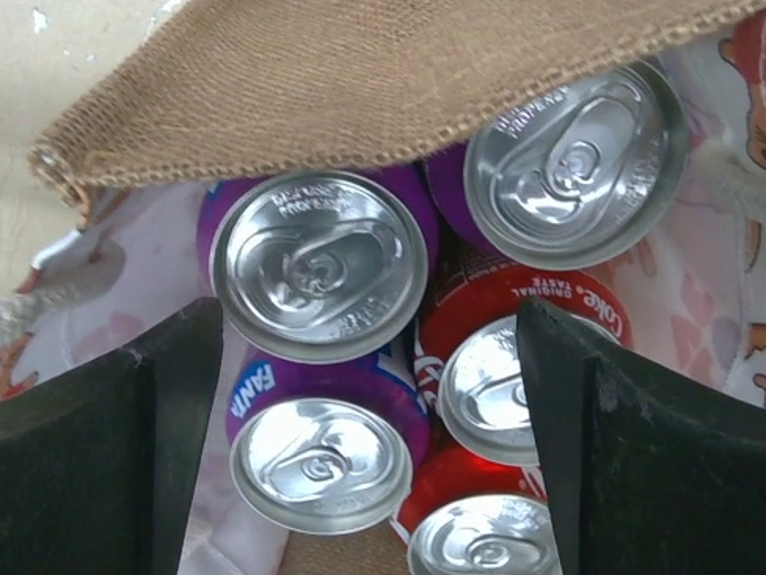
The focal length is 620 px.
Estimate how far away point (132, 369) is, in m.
0.098
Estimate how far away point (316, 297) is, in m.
0.157
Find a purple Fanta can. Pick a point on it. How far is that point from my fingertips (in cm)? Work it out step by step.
Where the fingertips would meet: at (369, 311), depth ≈ 15.0 cm
Purple Fanta can: at (320, 266), depth ≈ 15.3 cm
Forward = object depth − fingertip depth = 15.3 − 15.0 = 0.3 cm
Right of the fingertips ≈ -1.2 cm
Down from the fingertips ≈ -1.1 cm
Distance = √(forward² + right² + down²) = √(0.3² + (-1.2)² + (-1.1)²) = 1.7 cm
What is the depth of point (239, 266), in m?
0.152
